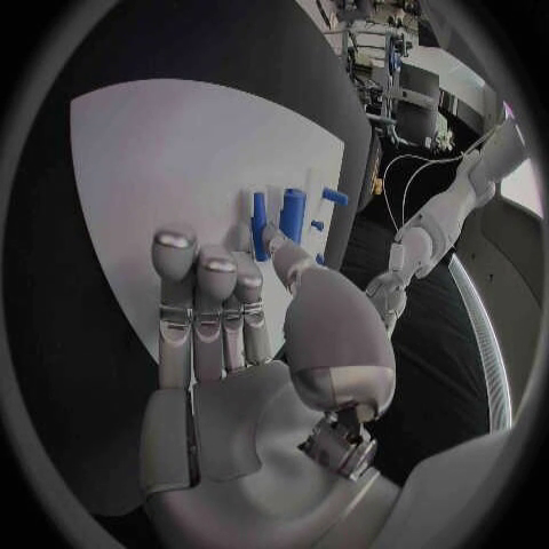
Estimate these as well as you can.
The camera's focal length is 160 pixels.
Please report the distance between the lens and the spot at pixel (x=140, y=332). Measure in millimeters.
88 millimeters.
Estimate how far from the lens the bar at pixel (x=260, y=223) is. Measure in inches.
5.2 inches.
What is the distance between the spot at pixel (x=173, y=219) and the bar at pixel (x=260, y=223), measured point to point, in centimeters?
7.1 centimeters.
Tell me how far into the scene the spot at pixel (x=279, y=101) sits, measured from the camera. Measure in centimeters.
11.5 centimeters.
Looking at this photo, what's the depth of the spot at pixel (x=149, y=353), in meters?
0.102 meters.
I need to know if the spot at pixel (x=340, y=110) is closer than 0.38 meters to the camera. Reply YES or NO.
YES.
